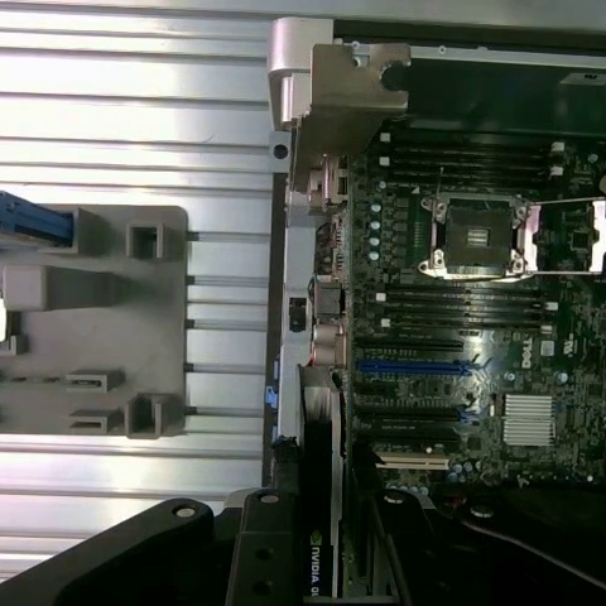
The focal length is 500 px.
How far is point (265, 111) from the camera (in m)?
0.45
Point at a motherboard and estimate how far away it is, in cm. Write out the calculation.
Pixel: (485, 253)
Endpoints: (469, 482), (491, 138)
Size in the image = √((491 - 469)² + (482 - 138)²) = 345 px
True size ≈ 30.1 cm
Depth = focal length × true size / size in the image = 500 × 30.1 / 345 = 43.6 cm
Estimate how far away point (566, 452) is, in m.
0.44
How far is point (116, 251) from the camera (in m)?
0.44
